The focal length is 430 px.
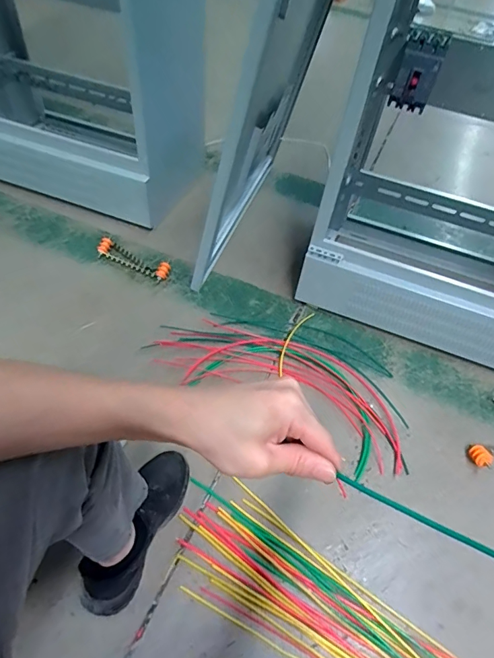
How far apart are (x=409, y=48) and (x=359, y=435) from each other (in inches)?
30.84

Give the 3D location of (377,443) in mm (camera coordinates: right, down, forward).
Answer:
(282, 249, 932)

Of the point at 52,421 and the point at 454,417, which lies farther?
the point at 454,417

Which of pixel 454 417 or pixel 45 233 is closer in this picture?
pixel 454 417

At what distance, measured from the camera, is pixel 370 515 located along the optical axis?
2.738 feet

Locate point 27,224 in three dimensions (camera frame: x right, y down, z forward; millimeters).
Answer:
(-616, -294, 1210)

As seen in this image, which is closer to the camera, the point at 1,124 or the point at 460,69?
the point at 460,69

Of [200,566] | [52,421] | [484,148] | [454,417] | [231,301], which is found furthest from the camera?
[484,148]

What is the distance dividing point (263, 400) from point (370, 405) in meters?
0.764

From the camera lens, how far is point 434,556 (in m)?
0.804

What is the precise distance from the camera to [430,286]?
1.037m

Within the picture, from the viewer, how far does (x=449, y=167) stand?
70.62 inches

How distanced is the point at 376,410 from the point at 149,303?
636 millimetres

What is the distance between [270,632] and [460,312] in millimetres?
787

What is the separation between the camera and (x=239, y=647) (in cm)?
69.2

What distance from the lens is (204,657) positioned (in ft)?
2.235

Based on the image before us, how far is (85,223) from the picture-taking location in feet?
4.098

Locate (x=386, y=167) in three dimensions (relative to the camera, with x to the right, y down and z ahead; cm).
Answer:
(56.0, -64.7, 172.6)

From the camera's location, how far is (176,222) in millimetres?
1300

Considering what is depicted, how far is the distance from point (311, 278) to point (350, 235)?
0.382 metres

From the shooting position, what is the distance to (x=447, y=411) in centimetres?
100.1

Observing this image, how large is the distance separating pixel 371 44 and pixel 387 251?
0.766 metres

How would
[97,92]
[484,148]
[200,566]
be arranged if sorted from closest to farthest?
[200,566] < [97,92] < [484,148]
